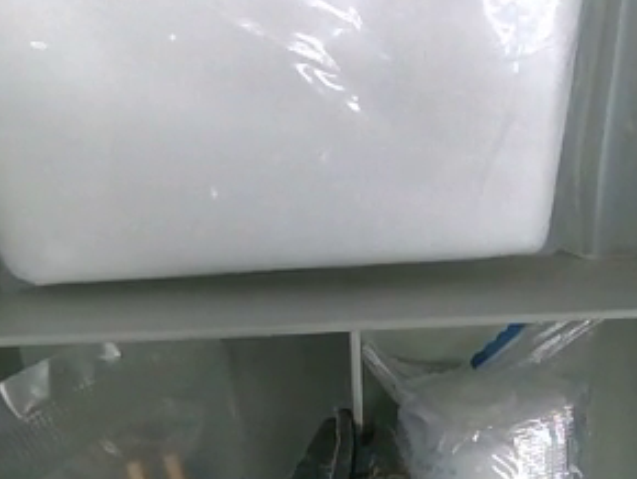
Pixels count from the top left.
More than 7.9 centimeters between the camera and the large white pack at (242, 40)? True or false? True.
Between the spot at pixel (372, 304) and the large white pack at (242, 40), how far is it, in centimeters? Roughly 4.4 centimeters in a straight line.
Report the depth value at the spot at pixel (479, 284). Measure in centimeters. 14.4 centimeters.
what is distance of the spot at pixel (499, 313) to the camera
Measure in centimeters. About 13.3 centimeters from the camera.
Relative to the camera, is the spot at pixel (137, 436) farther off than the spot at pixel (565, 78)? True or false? True.
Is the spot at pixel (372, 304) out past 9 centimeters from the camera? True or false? True.
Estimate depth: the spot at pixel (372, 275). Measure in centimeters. That's 14.8 centimeters.
